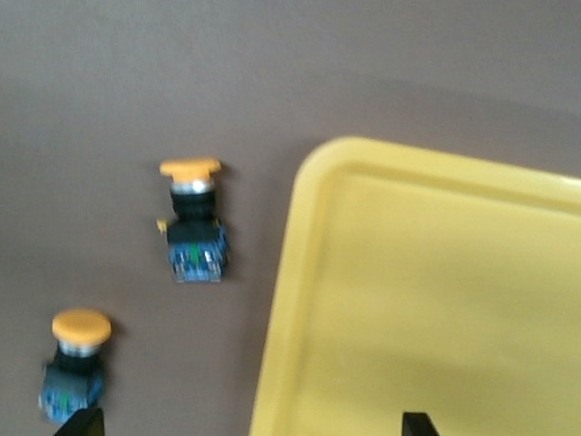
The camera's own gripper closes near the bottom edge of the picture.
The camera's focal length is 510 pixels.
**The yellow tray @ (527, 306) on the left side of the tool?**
no

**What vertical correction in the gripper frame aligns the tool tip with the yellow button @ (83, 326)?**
2.3 centimetres down

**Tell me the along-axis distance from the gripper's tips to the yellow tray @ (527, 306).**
18.5 centimetres

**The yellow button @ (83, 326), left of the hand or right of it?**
left

